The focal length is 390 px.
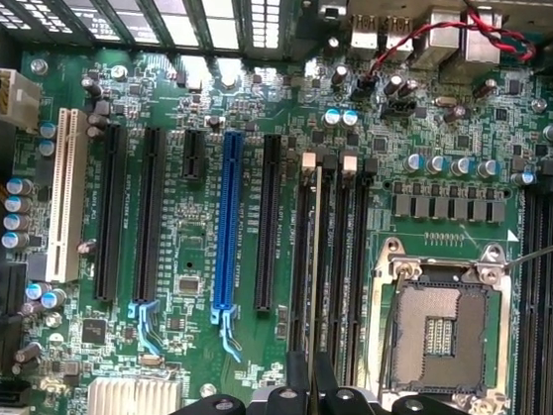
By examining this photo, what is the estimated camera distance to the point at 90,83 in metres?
0.198

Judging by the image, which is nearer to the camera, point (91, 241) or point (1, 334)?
point (1, 334)

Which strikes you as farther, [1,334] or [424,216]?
[424,216]

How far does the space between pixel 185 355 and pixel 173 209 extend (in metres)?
0.077

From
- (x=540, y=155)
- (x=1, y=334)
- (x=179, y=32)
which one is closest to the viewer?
(x=1, y=334)

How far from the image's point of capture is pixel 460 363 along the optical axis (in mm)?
205

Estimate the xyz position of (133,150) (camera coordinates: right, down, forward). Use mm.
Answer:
(-76, -30, 208)

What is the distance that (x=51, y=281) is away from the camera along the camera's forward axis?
0.191m

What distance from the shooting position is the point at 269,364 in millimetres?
204

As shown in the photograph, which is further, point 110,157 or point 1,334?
point 110,157

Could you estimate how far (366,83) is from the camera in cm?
19.7

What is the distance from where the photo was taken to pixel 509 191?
0.213 m

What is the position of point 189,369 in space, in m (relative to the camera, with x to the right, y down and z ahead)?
(-0.046, 0.086, 0.202)

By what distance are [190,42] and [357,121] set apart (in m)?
0.096

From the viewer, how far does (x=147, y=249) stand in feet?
0.657

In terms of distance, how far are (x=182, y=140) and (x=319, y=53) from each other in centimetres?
8.8

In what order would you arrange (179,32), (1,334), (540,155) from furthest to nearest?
(540,155) → (179,32) → (1,334)

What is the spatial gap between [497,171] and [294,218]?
0.110 m

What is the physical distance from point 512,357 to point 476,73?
0.502ft

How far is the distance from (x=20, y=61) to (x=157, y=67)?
7.3 cm

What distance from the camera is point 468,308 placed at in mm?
207

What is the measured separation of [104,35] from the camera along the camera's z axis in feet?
0.653

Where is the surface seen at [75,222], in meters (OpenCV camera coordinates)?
(-0.102, 0.008, 0.197)
